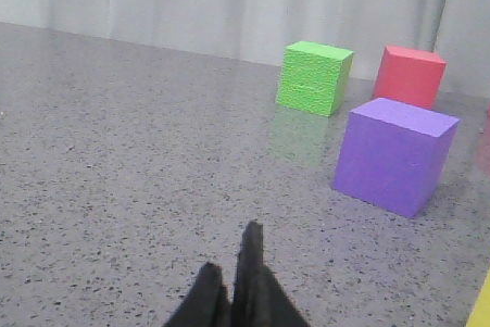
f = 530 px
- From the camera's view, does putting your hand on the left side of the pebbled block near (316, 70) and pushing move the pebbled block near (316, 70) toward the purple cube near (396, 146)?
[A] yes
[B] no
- A
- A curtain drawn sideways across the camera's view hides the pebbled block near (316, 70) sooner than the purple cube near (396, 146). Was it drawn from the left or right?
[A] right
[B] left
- B
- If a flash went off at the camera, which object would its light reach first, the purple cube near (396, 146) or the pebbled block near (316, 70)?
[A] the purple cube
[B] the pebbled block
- A
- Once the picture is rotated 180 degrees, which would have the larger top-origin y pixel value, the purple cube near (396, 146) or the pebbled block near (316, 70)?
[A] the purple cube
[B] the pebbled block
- B
